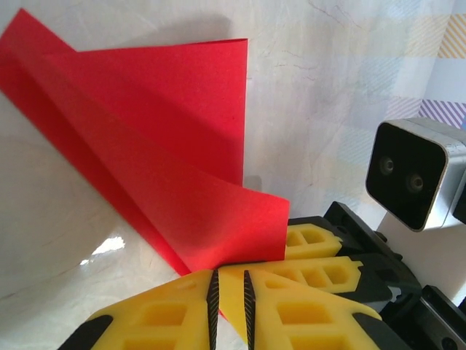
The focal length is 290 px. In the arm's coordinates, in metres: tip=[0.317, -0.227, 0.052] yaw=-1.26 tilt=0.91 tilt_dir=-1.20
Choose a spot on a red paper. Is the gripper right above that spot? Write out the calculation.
Red paper: at (146, 119)
Where the gripper would land: (167, 247)
Offset right in the image ≈ -0.002 m
Offset up in the image ≈ 0.050 m
Image right, in the arm's axes = (cos(yaw), sin(yaw)) = (cos(-1.26), sin(-1.26)) = (0.306, -0.952)
Image up, in the arm's axes = (-sin(yaw), cos(yaw)) = (0.952, 0.306)
Move = offset right × image right + offset up × image up = -0.002 × (0.306, -0.952) + 0.050 × (0.952, 0.306) = (0.047, 0.017) m
Goal = tip + move = (0.317, -0.227) + (0.047, 0.017) = (0.364, -0.210) m
Length of the move = √(0.047² + 0.017²) = 0.050 m
Lined up (within 0.02 m)? 0.050 ≥ 0.02, so no
